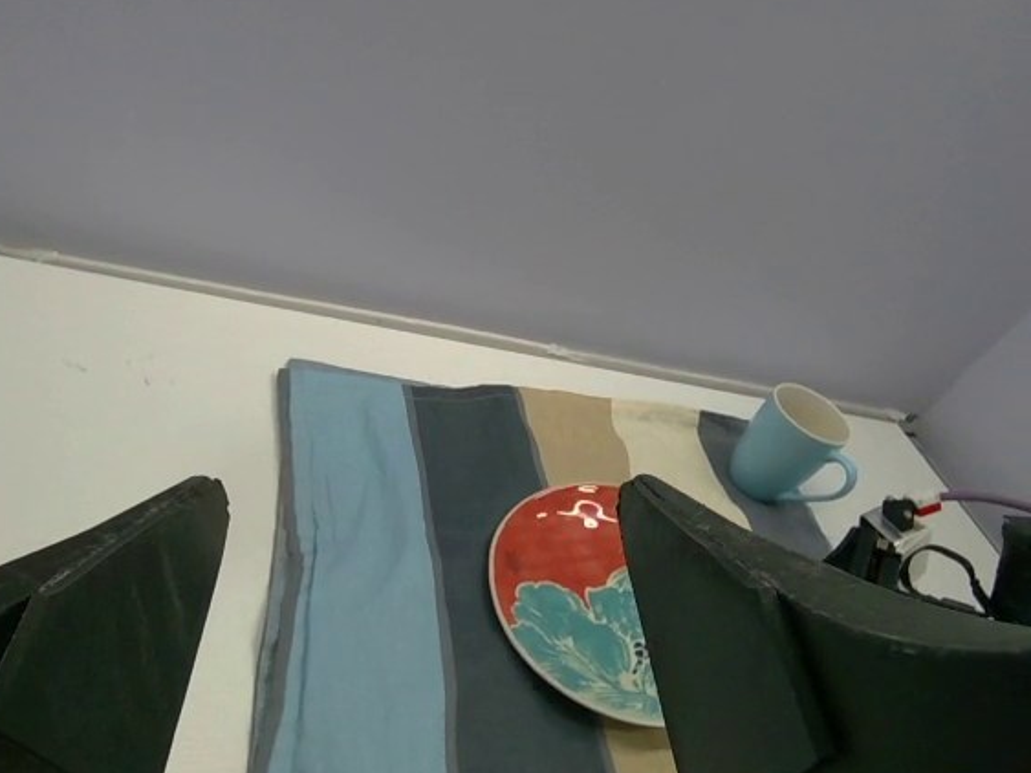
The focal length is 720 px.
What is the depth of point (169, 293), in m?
0.686
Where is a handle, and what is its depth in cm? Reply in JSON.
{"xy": [841, 460], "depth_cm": 68.7}
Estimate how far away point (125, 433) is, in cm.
55.0
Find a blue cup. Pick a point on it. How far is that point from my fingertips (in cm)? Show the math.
Where the fingertips would meet: pixel (422, 486), depth ≈ 14.9 cm
Blue cup: pixel (797, 433), depth ≈ 66.6 cm
Ahead = object depth − fingertip depth = 66.6 − 14.9 = 51.7 cm
Right of the fingertips ≈ 33.0 cm
Down from the fingertips ≈ 0.7 cm
Distance = √(ahead² + right² + down²) = √(51.7² + 33.0² + 0.7²) = 61.3 cm
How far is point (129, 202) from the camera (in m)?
0.667
